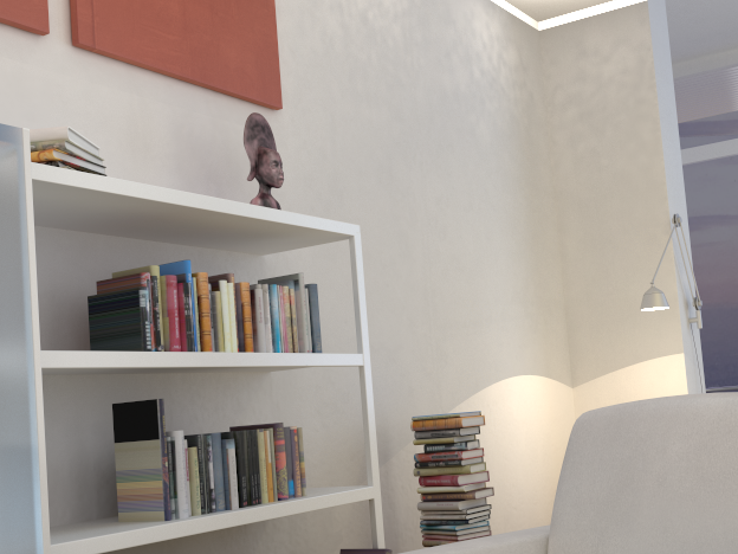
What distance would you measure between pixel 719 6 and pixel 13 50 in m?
5.66

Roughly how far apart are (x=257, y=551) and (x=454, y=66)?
2881 millimetres

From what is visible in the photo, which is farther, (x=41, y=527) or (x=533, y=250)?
(x=533, y=250)

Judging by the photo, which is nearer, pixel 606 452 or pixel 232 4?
pixel 606 452

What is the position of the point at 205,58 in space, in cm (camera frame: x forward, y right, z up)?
(388, -59, 79)

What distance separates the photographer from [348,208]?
4564 millimetres

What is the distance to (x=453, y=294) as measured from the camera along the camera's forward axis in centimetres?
522

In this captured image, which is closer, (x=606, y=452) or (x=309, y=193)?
(x=606, y=452)

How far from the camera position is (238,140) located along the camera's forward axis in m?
4.02

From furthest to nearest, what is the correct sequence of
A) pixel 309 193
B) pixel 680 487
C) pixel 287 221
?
pixel 309 193
pixel 287 221
pixel 680 487

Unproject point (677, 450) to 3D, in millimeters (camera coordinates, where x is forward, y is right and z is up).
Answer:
(2061, 619, -348)

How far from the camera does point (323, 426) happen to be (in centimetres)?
420

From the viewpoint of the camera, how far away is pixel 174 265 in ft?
10.4

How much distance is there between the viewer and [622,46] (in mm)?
6247

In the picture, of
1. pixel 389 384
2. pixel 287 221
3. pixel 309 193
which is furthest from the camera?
pixel 389 384

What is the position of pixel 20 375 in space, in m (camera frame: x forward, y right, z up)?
(2.26, -0.73, -0.21)

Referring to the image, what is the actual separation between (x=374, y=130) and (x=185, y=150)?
1.26m

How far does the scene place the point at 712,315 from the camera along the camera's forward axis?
12582 mm

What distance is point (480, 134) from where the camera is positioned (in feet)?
18.7

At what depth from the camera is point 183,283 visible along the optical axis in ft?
10.1

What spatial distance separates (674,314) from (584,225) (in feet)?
2.56

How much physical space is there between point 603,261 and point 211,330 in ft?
11.8

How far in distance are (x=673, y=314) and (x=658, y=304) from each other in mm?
675
